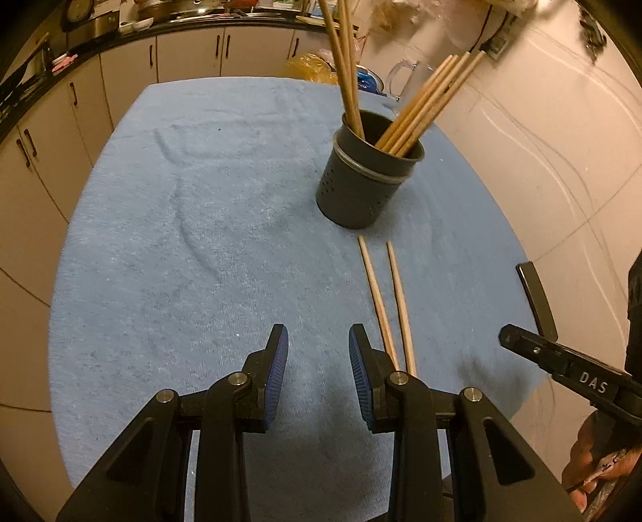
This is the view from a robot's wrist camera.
Seen from the camera, the point at x=391, y=378 lies at a depth of 79 millimeters.
The point at x=169, y=253 appears at a camera distance of 189 millimeters.
The camera depth at the point at x=191, y=427 is 63 millimeters.
Of the point at x=319, y=114 and the point at x=143, y=189, the camera is farther from the point at x=319, y=114.
